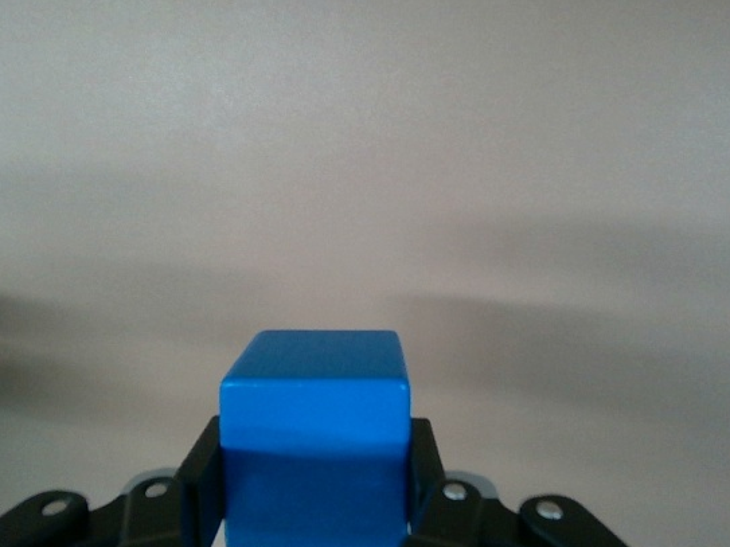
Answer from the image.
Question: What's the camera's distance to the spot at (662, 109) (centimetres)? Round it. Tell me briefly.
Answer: The z-distance from the camera to the spot at (662, 109) is 29 centimetres.

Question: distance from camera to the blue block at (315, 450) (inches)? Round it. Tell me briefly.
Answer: The camera sees the blue block at (315, 450) at a depth of 5 inches.

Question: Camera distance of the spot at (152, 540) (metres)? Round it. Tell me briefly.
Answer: In camera coordinates, the spot at (152, 540) has a depth of 0.09 metres.

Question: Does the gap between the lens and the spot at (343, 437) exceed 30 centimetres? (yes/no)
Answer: No.

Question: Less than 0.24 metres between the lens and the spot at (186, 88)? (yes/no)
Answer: No.

